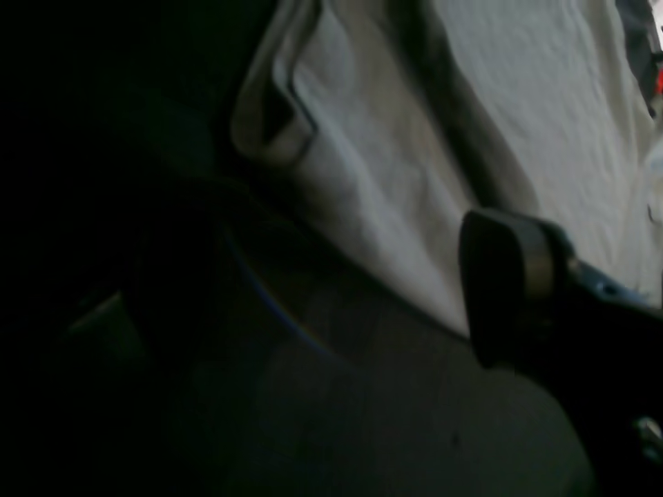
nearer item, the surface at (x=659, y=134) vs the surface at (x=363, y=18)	the surface at (x=363, y=18)
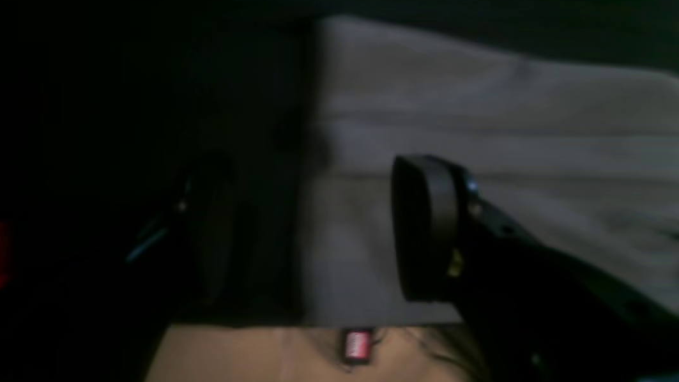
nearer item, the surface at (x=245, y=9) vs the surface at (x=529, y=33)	the surface at (x=245, y=9)
